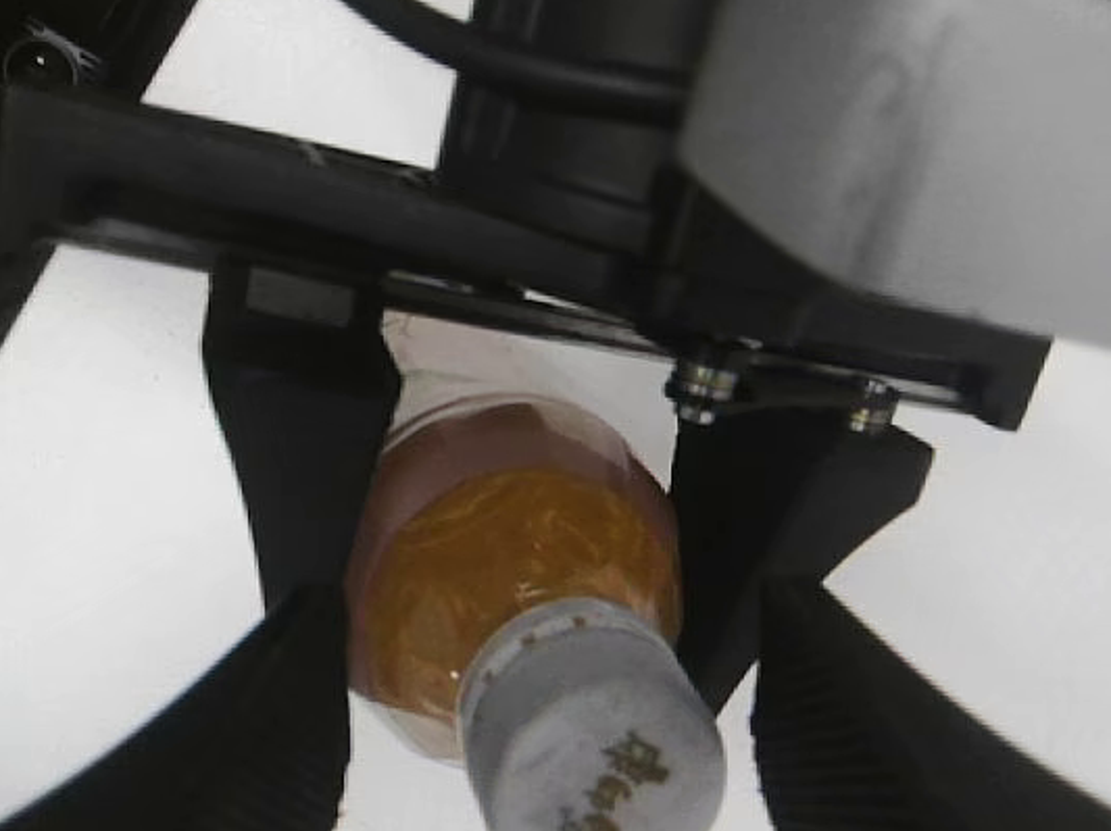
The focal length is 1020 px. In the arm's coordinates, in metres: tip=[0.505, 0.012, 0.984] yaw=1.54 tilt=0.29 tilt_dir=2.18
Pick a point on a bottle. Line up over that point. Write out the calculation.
Bottle: pixel (515, 567)
Going straight down, the gripper lands at: (560, 661)
Error right in the image: about 0.000 m
Error up in the image: about 0.003 m
Image right, in the arm's axes = (cos(yaw), sin(yaw)) = (cos(1.54), sin(1.54)) = (0.031, 1.000)
Image up, in the arm's axes = (-sin(yaw), cos(yaw)) = (-1.000, 0.031)
Move = error right * image right + error up * image up = 0.000 * (0.031, 1.000) + 0.003 * (-1.000, 0.031) = (-0.003, 0.000) m
Goal = tip + move = (0.505, 0.012) + (-0.003, 0.000) = (0.502, 0.012) m
Distance to move = sqrt((-0.003)^2 + 0.000^2) = 0.003 m
Already lined up (within 0.02 m)? 0.003 < 0.02, so yes
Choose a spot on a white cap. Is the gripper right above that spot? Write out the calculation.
White cap: pixel (590, 736)
Going straight down, the gripper lands at: (560, 661)
Error right in the image: about 0.000 m
Error up in the image: about -0.003 m
Image right, in the arm's axes = (cos(yaw), sin(yaw)) = (cos(1.54), sin(1.54)) = (0.031, 1.000)
Image up, in the arm's axes = (-sin(yaw), cos(yaw)) = (-1.000, 0.031)
Move = error right * image right + error up * image up = 0.000 * (0.031, 1.000) + (-0.003) * (-1.000, 0.031) = (0.003, 0.000) m
Goal = tip + move = (0.505, 0.012) + (0.003, 0.000) = (0.508, 0.012) m
Distance to move = sqrt(0.003^2 + 0.000^2) = 0.003 m
Lined up (within 0.02 m)? 0.003 < 0.02, so yes
